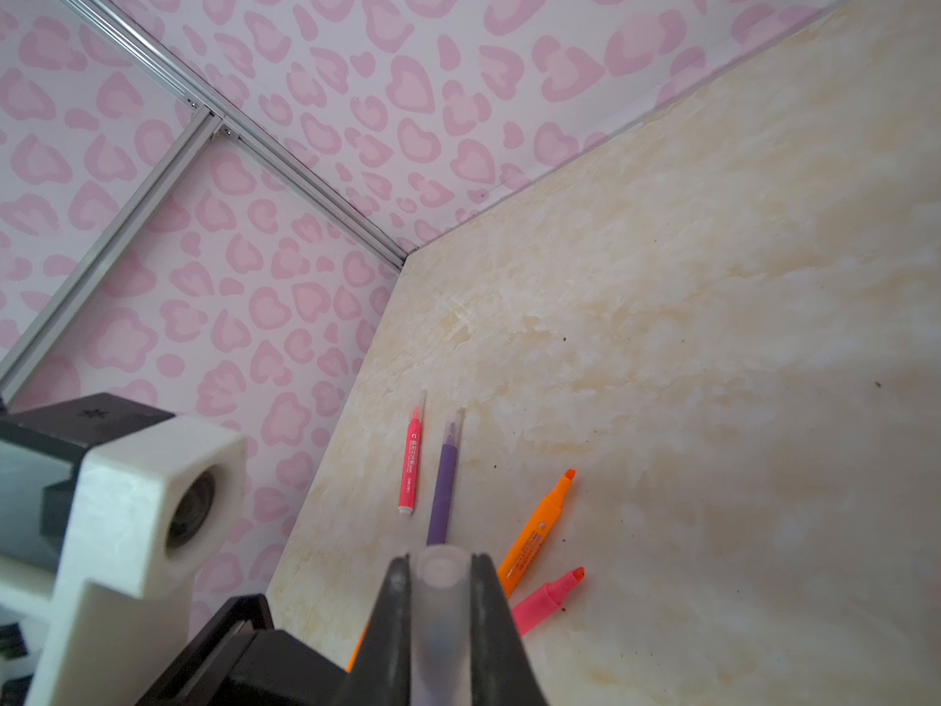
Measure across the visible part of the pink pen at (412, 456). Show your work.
Real size ~ 12.4 cm
Edges: (406, 514), (418, 404)
Apparent size = sqrt((418 - 406)**2 + (514 - 404)**2) = 111 px
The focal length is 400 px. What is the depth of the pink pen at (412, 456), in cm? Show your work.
Distance = focal length * real size / apparent size = 400 * 12.4 / 111 = 44.7 cm
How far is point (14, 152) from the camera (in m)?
0.54
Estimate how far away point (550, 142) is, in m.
0.54
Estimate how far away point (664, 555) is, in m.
0.23
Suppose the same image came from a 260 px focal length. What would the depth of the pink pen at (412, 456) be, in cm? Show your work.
Distance = focal length * real size / apparent size = 260 * 12.4 / 111 = 29.0 cm
